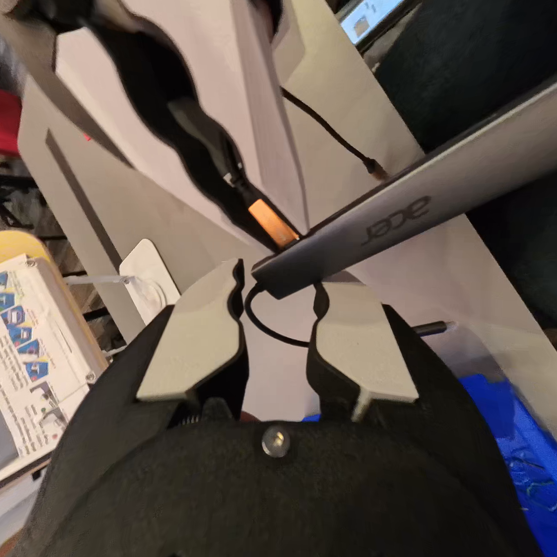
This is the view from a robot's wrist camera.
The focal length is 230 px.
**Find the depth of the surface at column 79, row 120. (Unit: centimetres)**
Approximately 9.2 centimetres.

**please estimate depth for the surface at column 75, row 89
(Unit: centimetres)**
Approximately 8.5 centimetres.

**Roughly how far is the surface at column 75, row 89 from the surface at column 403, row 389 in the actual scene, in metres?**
Approximately 0.148 metres.

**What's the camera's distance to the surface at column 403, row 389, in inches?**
Approximately 2.5 inches.

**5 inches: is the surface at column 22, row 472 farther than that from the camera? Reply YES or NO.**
YES.

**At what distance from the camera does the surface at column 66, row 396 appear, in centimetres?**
Approximately 34.2 centimetres.

